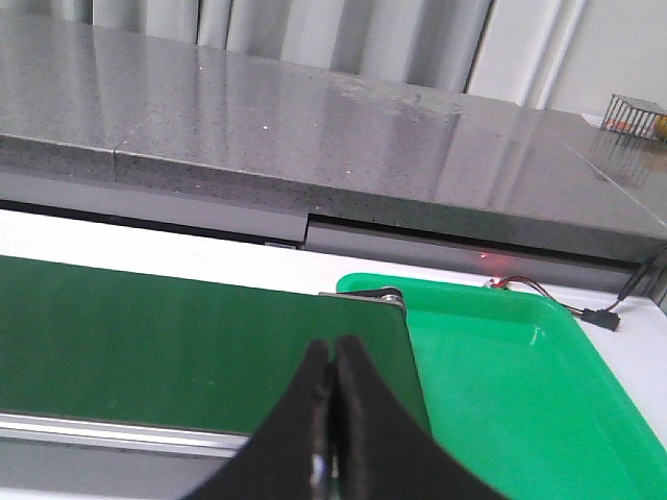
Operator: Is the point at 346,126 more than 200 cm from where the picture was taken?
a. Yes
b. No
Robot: b
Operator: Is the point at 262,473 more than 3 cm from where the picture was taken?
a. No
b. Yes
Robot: b
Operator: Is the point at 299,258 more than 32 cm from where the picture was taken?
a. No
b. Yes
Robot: b
